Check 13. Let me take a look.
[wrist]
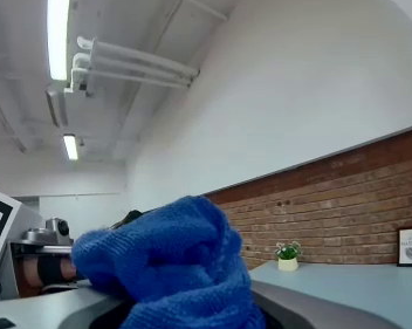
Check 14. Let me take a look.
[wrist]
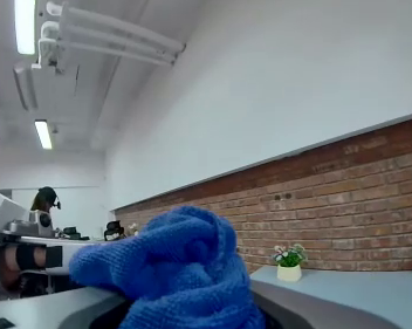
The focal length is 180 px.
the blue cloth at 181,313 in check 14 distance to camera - 0.06 m
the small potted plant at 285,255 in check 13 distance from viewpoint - 1.01 m
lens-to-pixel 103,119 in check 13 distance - 3.07 m
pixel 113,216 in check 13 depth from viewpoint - 4.22 m
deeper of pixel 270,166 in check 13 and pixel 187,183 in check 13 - Pixel 187,183 in check 13
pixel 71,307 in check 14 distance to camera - 0.05 m
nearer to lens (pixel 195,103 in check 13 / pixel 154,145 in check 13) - Pixel 195,103 in check 13
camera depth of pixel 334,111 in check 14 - 0.73 m
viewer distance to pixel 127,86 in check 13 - 2.49 m
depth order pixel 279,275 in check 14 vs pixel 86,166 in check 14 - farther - Pixel 86,166 in check 14
